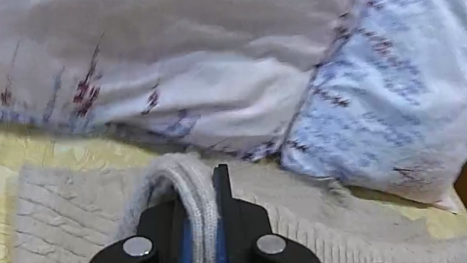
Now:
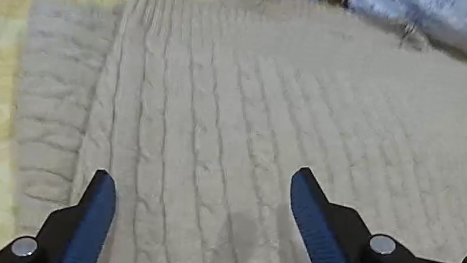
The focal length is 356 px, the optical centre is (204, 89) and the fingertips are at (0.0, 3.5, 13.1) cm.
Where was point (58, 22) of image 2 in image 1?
[43, 192]
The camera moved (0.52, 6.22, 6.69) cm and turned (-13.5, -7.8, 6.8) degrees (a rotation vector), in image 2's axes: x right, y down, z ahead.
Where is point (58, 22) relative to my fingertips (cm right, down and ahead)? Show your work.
Match in image 1: (43, 192)
Lens distortion: too large to triangulate
Estimated depth ≈ 18.5 cm
Right of the camera ≈ -8.2 cm
Down from the camera ≈ -3.7 cm
Offset = (right, down, depth) - fingertips = (-8.2, -3.7, 18.5) - (0.0, 3.5, 13.1) = (-8.2, -7.2, 5.4) cm
Between the fingers? no
